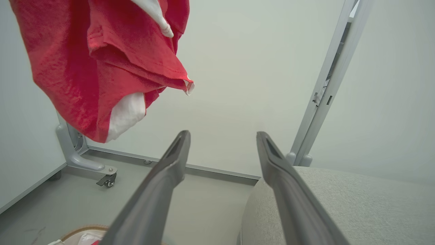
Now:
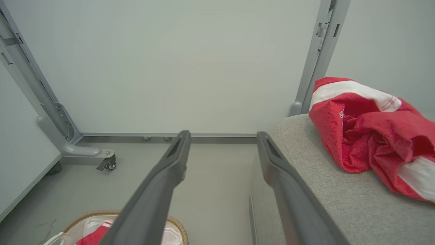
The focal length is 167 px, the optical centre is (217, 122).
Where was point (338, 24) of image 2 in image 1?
[331, 96]
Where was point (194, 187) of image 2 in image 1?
[186, 219]
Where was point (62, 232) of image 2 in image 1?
[60, 240]
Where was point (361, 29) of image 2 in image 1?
[350, 102]
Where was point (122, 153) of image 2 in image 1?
[123, 173]
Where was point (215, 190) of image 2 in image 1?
[205, 225]
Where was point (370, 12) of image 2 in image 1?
[358, 91]
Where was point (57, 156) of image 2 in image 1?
[63, 164]
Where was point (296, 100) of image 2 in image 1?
[291, 151]
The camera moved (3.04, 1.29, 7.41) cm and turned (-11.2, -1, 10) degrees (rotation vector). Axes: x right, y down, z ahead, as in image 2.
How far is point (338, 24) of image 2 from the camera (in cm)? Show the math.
In image 1: (331, 96)
Lens distortion: too large to triangulate
Depth by eye ≈ 48.3 cm
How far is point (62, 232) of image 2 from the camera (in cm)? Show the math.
In image 1: (60, 240)
Lens distortion: too large to triangulate
Depth by eye ≈ 35.0 cm
